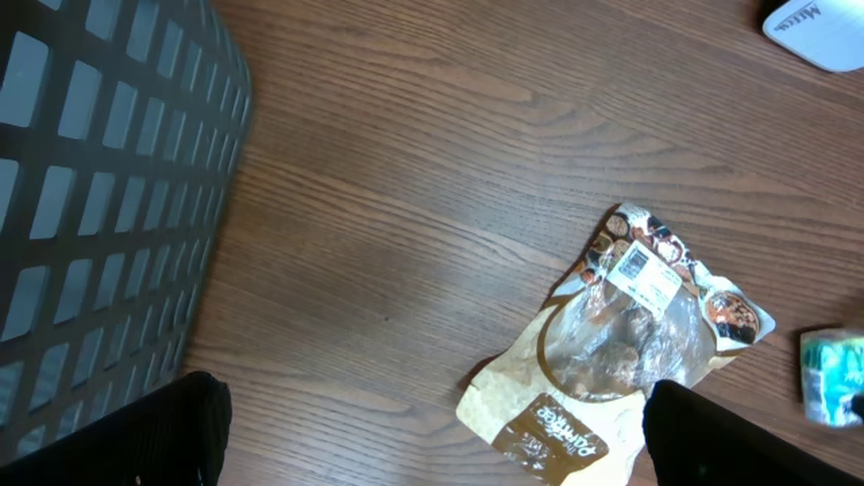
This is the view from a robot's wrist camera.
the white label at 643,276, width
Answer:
Roughly 49 mm.
